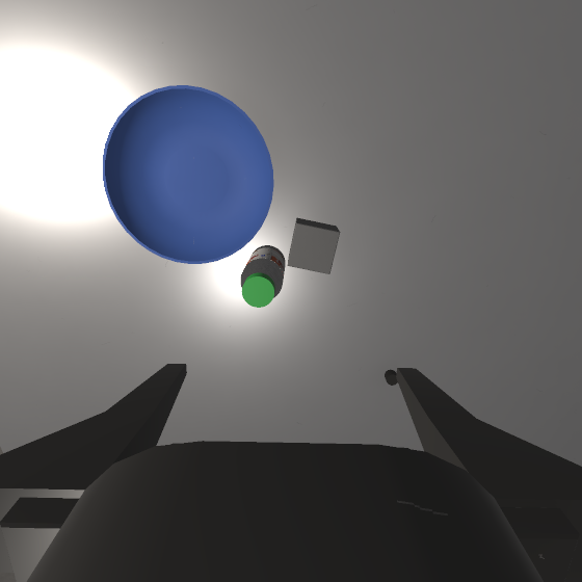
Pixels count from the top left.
Prompt: Determine how far the end effector tips are from the cube.
Response: 12 inches.

Prompt: fingertips to the bowl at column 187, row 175 under 30 inches?
Response: Yep.

Prompt: Gripper needs to face the cap. What's the shift across and up/down?
Response: Right: 5 inches, down: 8 inches.

